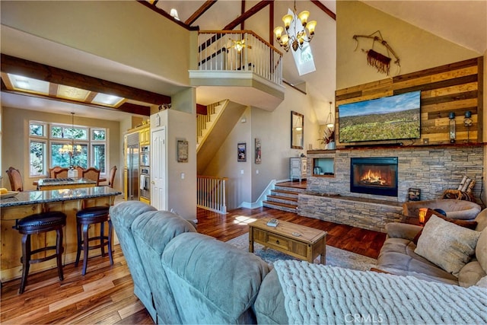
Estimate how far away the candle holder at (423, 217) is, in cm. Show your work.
Endpoints: (425, 207), (420, 224)
Actual size ≈ 24.1 cm
Size in the image = √((425 − 420)² + (224 − 207)²) = 18 px
Focal length ≈ 200 px
Depth = focal length × actual size / size in the image = 200 × 24.1 / 18 = 267.8 cm
